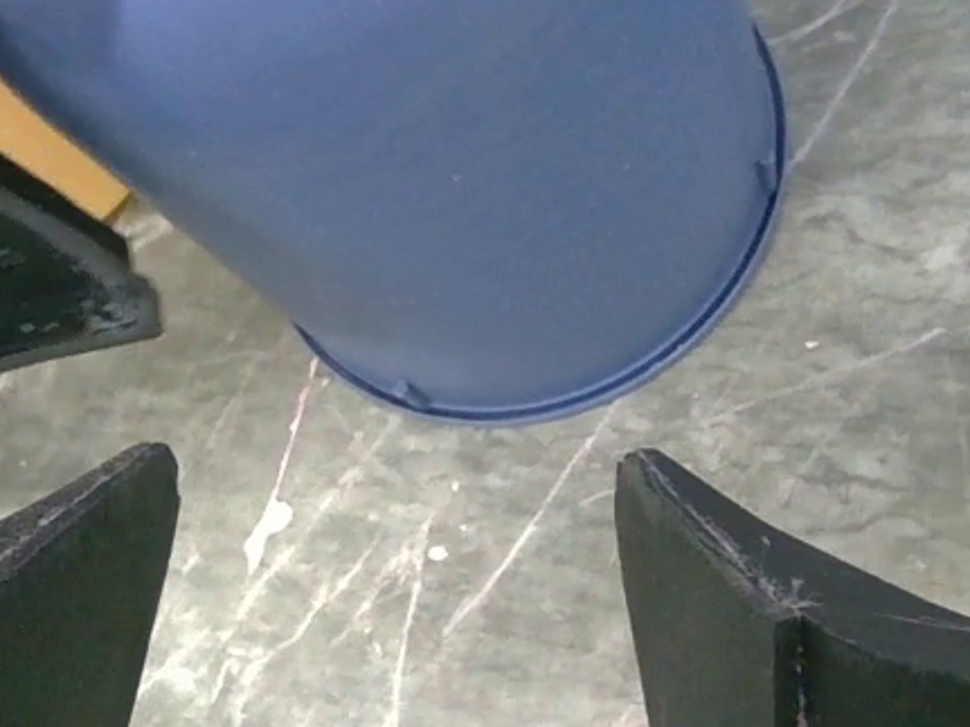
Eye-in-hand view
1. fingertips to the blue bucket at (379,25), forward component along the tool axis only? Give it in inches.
The blue bucket at (379,25): 4.1 in.
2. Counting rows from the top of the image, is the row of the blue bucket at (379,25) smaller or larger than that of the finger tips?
The row number is smaller for the blue bucket at (379,25).
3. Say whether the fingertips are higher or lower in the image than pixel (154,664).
The fingertips are higher in the image.
